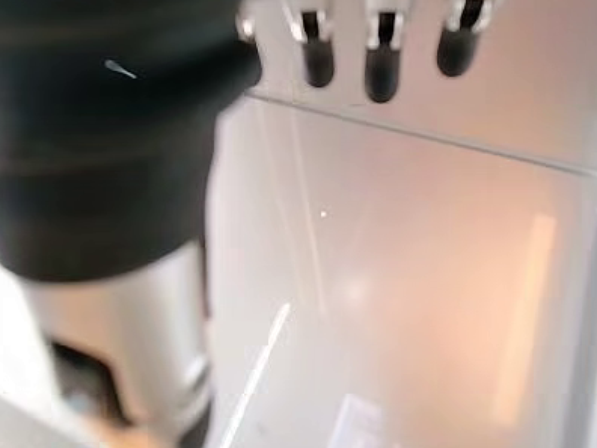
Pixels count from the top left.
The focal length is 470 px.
Which is nearer in depth, point (456, 33) or point (183, 361)?
(A) point (183, 361)
(B) point (456, 33)
Answer:
A
At what distance from the camera does point (97, 355) appear?
(A) 1.8 cm
(B) 3.7 cm
(C) 7.3 cm
Answer:
C
Estimate the camera's range to point (174, 264).
(A) 10.8 cm
(B) 7.0 cm
Answer:
B
Camera-to-point (131, 231) range?
(A) 3.3 cm
(B) 6.2 cm
Answer:
B
Point (131, 231) is how far from point (174, 264)?
Answer:
1.0 cm
Work out how far point (187, 210) is from the camera's viewpoint.
(A) 13.0 cm
(B) 1.9 cm
(C) 3.6 cm
(D) 6.8 cm
Answer:
D
